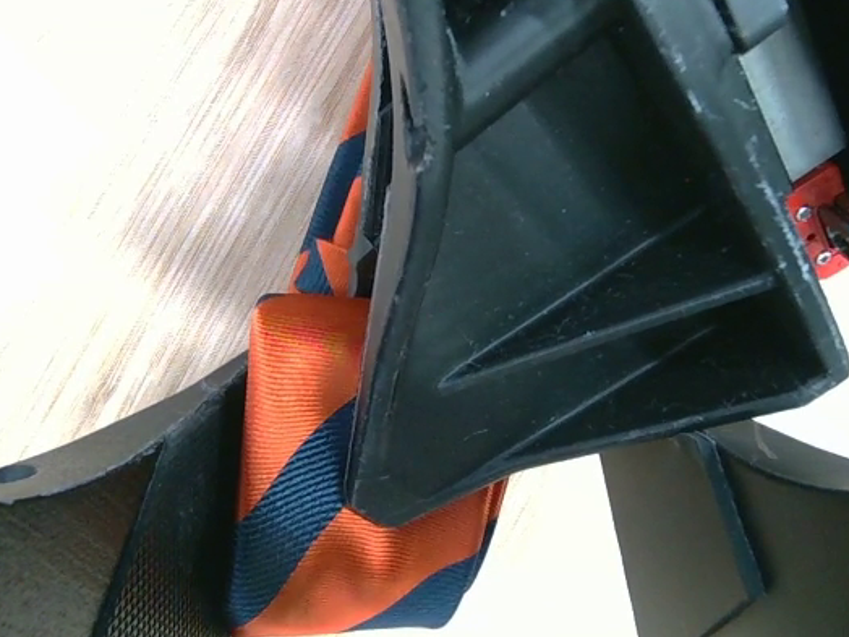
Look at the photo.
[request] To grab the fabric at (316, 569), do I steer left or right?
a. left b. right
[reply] a
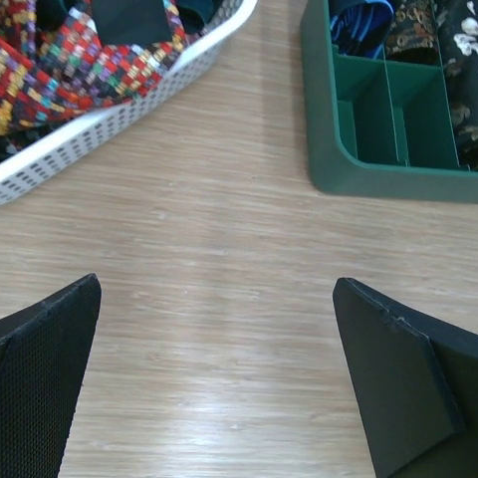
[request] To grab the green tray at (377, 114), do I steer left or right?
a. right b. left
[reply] a
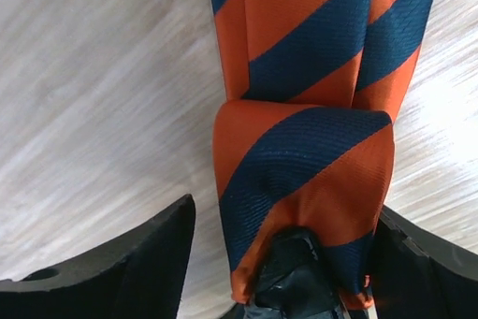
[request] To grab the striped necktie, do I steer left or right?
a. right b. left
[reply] a
